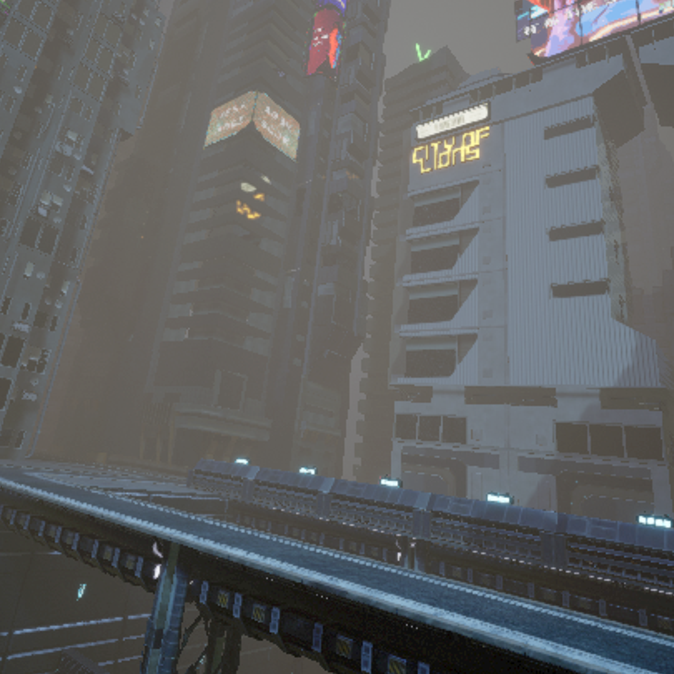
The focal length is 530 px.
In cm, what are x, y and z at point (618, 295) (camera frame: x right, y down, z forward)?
(2669, -446, 5371)

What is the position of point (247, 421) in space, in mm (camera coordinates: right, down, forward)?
(-9499, 8357, 56090)

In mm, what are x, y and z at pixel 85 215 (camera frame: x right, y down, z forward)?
(-22024, -10662, 43688)

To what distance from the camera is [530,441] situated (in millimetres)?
51397

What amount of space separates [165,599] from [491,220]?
51.3 meters

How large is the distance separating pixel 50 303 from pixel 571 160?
51.5 m

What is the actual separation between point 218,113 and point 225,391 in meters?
36.5

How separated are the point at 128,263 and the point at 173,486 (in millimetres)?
31774

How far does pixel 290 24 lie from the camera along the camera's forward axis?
222 ft

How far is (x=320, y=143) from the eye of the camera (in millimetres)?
66895

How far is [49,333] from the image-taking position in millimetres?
41205

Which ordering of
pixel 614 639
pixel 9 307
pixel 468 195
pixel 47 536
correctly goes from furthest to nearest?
pixel 468 195 > pixel 9 307 > pixel 47 536 > pixel 614 639

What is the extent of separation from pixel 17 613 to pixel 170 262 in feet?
139

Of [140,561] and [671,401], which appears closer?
[140,561]

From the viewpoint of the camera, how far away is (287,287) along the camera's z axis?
2482 inches

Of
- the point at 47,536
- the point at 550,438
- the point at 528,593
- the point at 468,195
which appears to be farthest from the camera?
the point at 468,195

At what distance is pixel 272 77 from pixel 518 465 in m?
51.9

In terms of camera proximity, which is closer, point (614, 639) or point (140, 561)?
point (614, 639)

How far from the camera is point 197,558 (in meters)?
16.1

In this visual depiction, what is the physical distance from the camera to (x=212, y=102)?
66.4m

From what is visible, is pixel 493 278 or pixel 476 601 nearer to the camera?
pixel 476 601

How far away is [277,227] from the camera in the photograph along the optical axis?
63.5 metres

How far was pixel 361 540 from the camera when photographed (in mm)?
30640
